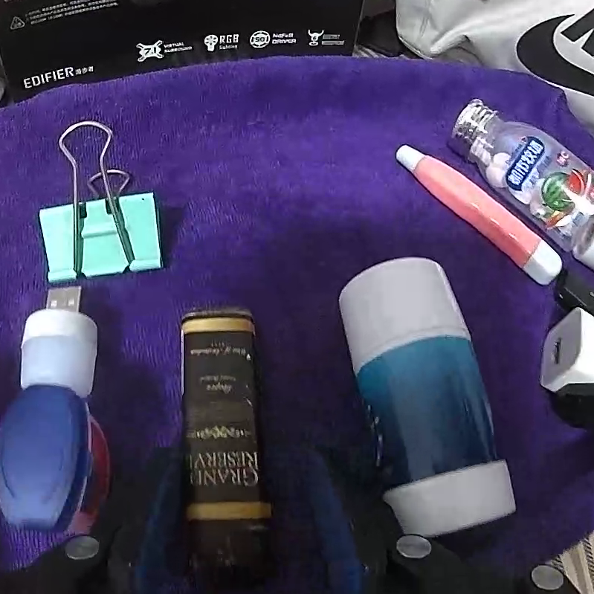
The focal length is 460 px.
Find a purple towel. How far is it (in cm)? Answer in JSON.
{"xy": [269, 177], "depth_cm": 18.1}
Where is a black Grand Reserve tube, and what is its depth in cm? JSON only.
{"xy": [223, 423], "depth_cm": 12.4}
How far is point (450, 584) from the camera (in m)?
0.06
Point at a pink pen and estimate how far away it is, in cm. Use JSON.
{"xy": [476, 211], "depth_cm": 17.0}
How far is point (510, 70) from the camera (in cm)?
19.7
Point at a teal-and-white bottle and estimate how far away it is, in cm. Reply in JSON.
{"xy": [424, 392], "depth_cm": 10.7}
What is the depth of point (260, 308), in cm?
15.2
